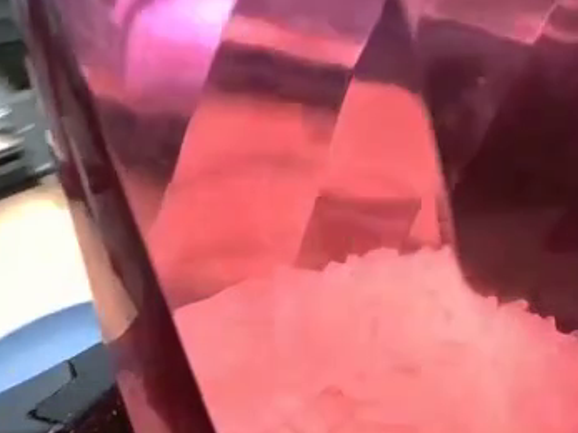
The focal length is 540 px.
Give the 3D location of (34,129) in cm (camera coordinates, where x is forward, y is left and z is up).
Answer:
(70.0, 31.0, 10.8)

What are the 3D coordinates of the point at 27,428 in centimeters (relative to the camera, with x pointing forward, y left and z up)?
(6.2, 2.8, -2.3)

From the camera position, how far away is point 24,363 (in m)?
0.360

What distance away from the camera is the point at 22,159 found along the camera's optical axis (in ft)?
2.093

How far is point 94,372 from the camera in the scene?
0.077 meters

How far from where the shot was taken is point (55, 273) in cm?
48.4

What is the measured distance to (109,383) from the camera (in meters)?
0.075

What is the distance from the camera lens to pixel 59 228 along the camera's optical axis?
1.759ft

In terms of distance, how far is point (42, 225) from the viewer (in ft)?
1.789

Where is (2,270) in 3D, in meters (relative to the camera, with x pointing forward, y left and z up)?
(0.498, 0.247, -0.047)

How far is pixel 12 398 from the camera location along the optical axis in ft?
0.226

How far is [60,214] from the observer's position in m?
0.557
